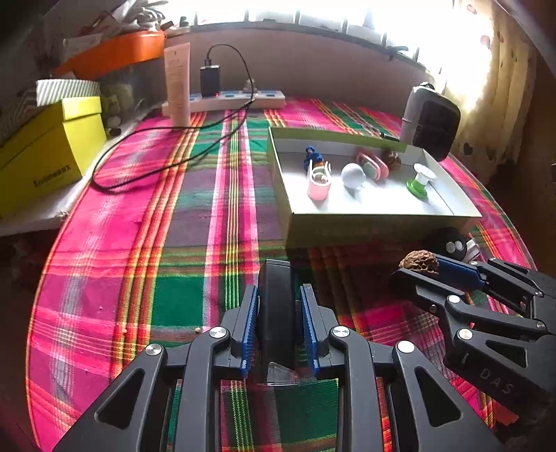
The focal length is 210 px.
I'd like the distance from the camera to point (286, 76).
Maybe 471 mm.
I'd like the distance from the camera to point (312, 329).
Maybe 80 mm.
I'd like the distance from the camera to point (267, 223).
Maybe 173 mm.
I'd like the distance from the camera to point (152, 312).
Maybe 118 mm.
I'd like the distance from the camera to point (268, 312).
Maybe 98 mm.
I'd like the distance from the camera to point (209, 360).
Maybe 62 mm.
